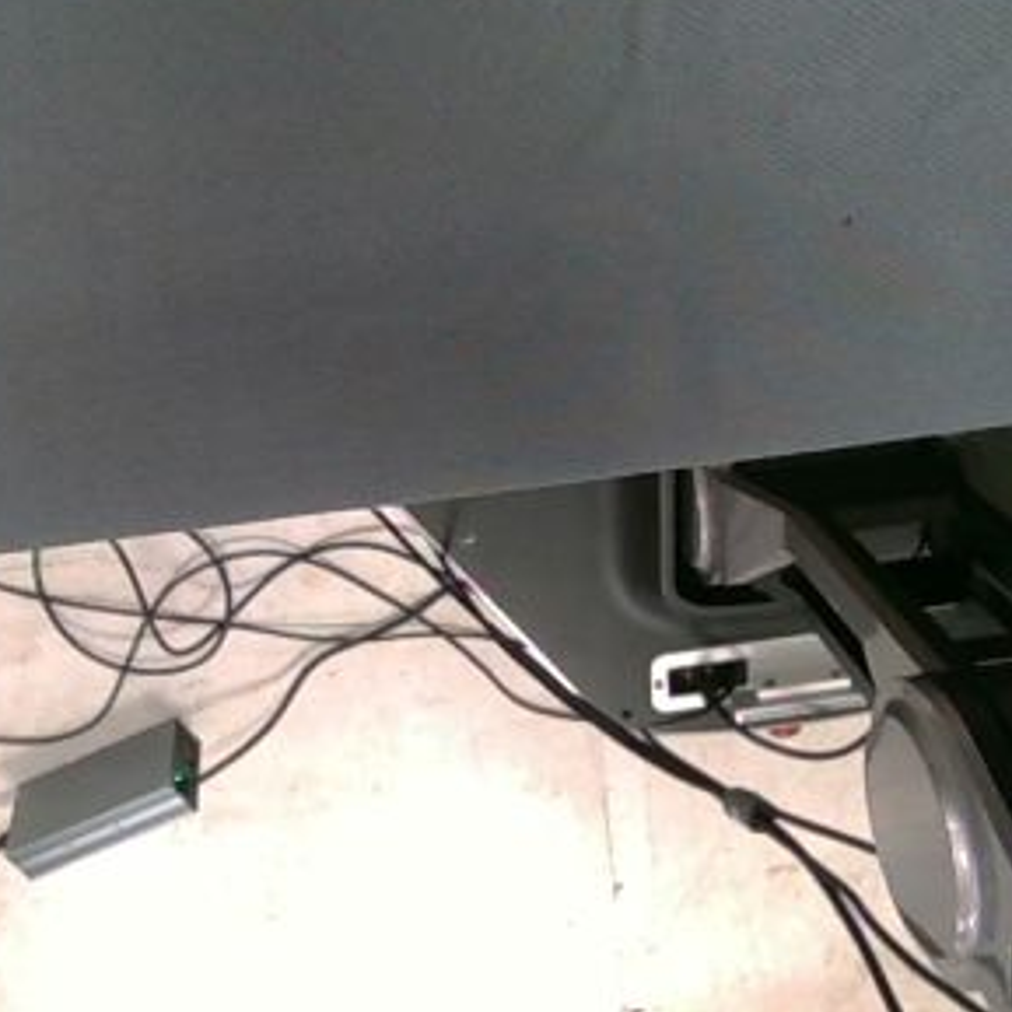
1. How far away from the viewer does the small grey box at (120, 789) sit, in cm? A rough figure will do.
Estimated at 139 cm.
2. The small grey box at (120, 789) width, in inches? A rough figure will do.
roughly 4 in
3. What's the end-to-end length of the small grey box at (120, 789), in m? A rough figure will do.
About 0.22 m, I think.
